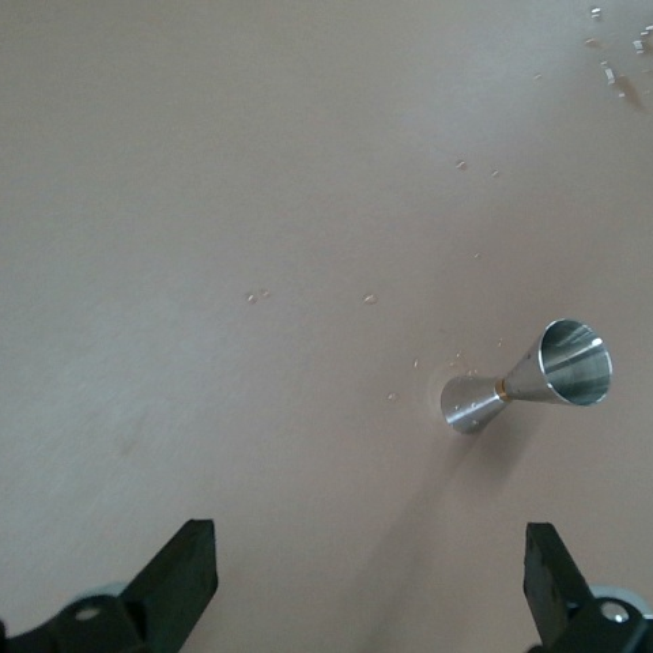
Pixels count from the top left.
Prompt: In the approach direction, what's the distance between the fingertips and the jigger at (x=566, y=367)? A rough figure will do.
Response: 13cm

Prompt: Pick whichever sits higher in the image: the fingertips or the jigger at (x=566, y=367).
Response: the jigger at (x=566, y=367)

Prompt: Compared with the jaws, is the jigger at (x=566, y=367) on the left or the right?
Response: right

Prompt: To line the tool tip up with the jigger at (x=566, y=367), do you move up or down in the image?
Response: up

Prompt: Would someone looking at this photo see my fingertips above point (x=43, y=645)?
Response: yes

